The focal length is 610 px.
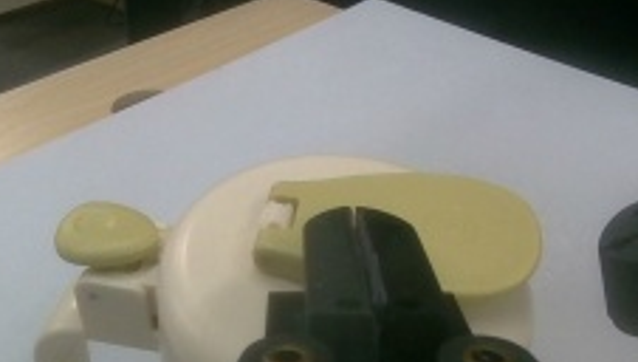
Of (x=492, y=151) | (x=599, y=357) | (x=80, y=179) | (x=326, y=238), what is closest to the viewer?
(x=326, y=238)

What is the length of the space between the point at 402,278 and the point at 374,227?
14 mm

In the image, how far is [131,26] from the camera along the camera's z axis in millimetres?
1668

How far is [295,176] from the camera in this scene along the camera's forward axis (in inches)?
5.22

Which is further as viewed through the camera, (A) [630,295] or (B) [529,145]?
(B) [529,145]

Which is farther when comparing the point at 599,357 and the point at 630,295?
the point at 599,357

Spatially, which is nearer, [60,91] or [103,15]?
[60,91]

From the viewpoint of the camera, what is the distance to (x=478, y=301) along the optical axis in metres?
0.092

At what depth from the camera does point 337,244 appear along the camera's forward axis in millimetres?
91

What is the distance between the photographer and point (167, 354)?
4.00 inches

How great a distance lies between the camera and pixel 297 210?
4.19 inches

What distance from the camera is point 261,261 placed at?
0.099 m

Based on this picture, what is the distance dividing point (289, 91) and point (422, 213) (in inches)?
12.62

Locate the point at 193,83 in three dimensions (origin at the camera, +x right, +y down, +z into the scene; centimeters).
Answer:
(-8.4, -6.5, 41.3)

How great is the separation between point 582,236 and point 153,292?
262mm

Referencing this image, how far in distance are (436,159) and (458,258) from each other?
27.8 centimetres

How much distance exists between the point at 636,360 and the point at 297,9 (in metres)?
0.429

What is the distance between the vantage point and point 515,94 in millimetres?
445

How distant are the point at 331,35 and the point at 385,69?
0.064 metres

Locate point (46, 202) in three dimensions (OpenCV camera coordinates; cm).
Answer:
(-13.8, 1.1, 30.3)

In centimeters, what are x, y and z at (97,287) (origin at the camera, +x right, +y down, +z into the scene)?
(-4.7, 2.3, 12.7)

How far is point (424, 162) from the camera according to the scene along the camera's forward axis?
14.38 inches

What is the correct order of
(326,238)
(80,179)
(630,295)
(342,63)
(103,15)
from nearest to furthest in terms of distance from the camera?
(326,238) → (630,295) → (80,179) → (342,63) → (103,15)
